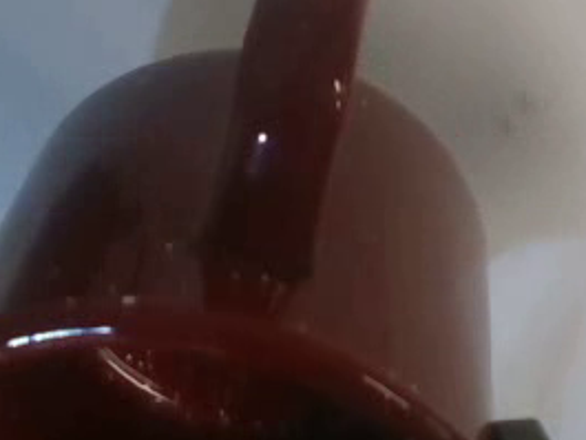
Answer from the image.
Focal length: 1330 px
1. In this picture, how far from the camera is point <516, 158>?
278 mm
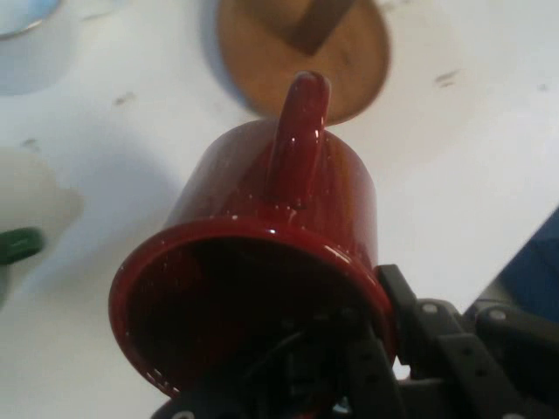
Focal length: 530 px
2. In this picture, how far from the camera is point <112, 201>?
387 mm
